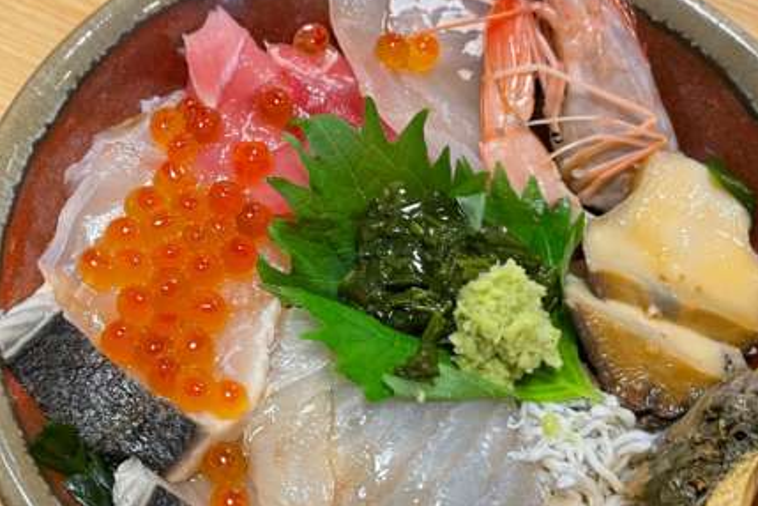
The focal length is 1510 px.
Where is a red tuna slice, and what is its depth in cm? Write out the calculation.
Position in the image: (239, 91)
Edge pixels: (186, 36), (356, 121)
Apparent size = sqrt((356 - 186)^2 + (121 - 36)^2) = 190 px
Real size ≈ 4.3 cm
Distance = focal length * real size / apparent size = 1510 * 4.3 / 190 = 34.2 cm
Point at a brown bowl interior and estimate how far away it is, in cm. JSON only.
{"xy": [697, 137], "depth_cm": 33.8}
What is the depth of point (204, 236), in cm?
32.8
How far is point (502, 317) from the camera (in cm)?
31.0
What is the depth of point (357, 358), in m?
0.315
